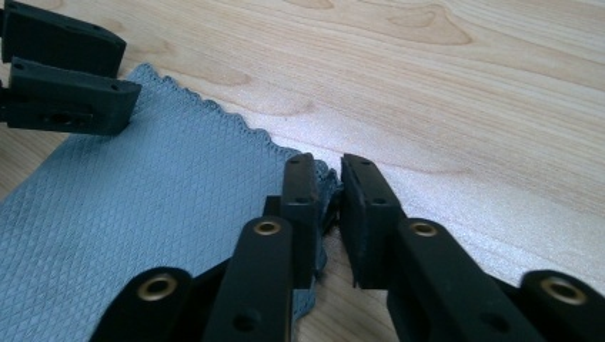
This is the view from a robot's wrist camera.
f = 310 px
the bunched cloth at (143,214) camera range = 11.8 centimeters
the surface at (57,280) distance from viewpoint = 11.0 centimeters
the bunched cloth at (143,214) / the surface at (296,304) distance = 6.7 centimeters
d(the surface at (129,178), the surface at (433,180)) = 11.8 centimeters
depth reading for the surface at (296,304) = 9.8 centimeters
